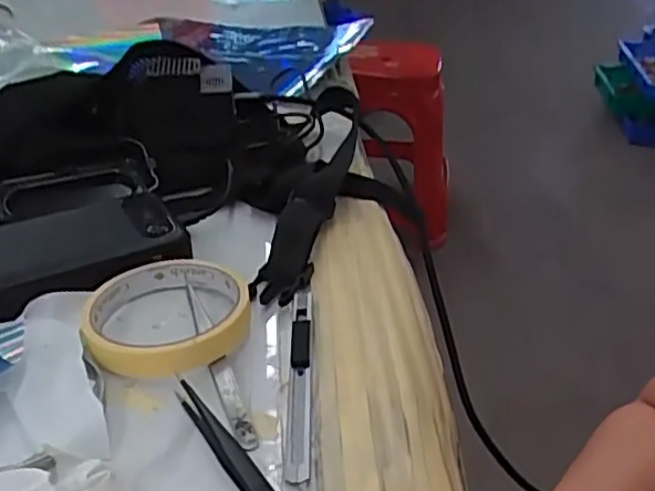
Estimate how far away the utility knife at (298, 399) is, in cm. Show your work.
Edges: (296, 293), (296, 485)
Real size across the line of sight ~ 9.7 cm
Apparent size = 485 - 293 = 192 px
Focal length ~ 700 px
Depth = focal length * real size / apparent size = 700 * 9.7 / 192 = 35.4 cm
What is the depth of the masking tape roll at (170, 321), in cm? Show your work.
Edges: (81, 337), (249, 300)
Real size across the line of sight ~ 9.4 cm
Apparent size = sqrt((249 - 81)**2 + (337 - 300)**2) = 172 px
Depth = focal length * real size / apparent size = 700 * 9.4 / 172 = 38.3 cm
